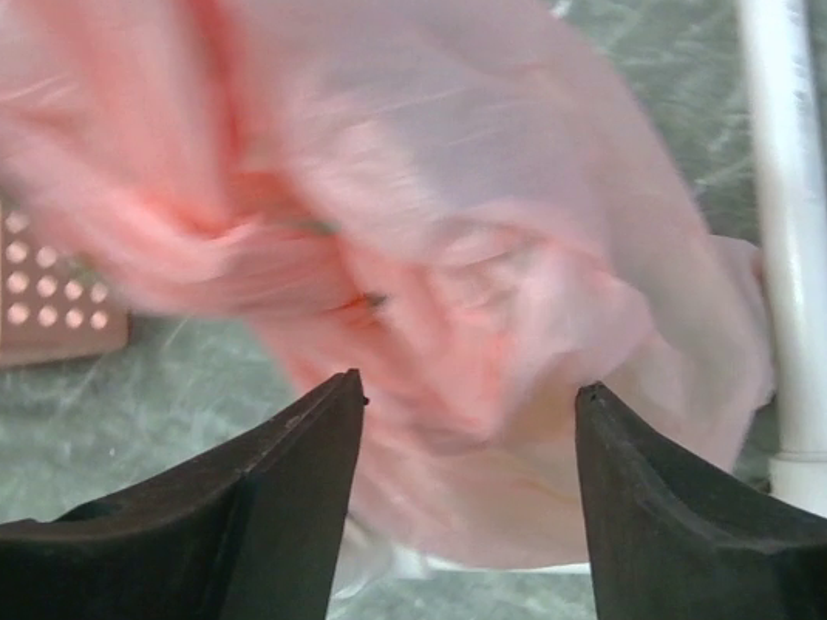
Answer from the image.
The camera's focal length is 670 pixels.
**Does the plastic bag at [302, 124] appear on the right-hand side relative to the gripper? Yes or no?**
No

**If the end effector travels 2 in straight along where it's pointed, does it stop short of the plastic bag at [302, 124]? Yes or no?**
No

